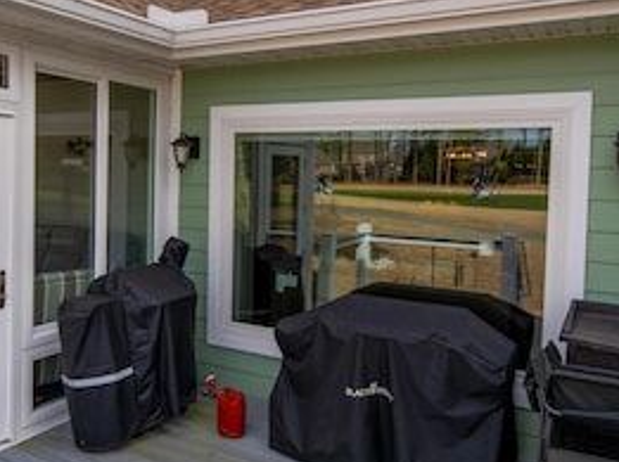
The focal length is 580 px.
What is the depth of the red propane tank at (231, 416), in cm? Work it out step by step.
Opposite edges: (231, 387), (231, 439)
True span ≈ 34.2 cm
Span in pixels = 439 − 387 = 52 px
Distance = focal length × true span / span in pixels = 580 × 34.2 / 52 = 381.5 cm
